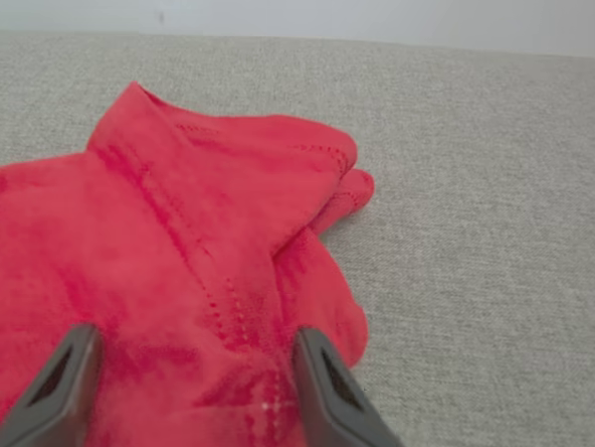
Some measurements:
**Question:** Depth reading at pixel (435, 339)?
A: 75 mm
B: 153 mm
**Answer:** B: 153 mm

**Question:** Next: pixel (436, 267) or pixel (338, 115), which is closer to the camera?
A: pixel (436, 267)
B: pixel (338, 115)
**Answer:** A: pixel (436, 267)

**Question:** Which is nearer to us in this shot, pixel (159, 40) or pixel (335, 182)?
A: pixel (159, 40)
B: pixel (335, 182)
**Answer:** B: pixel (335, 182)

